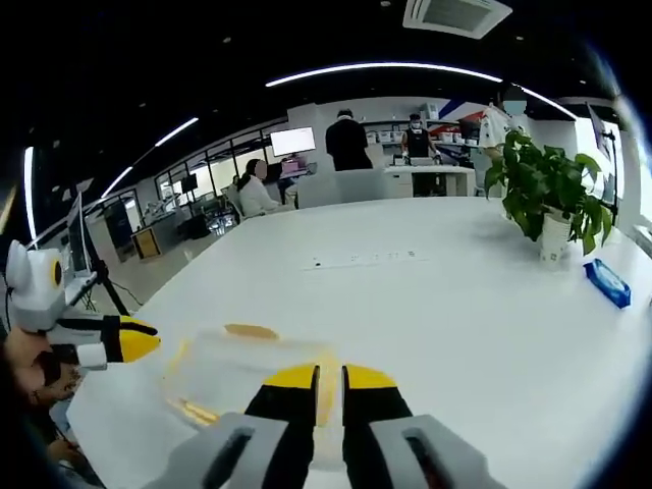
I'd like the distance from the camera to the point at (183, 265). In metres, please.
About 2.623 metres
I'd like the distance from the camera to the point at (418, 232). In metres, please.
About 0.551 metres
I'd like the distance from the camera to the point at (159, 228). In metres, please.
About 3.317 metres
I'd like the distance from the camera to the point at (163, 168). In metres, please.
About 4.213 metres
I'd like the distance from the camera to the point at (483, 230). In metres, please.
About 0.497 metres
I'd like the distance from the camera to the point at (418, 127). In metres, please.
About 3.061 metres
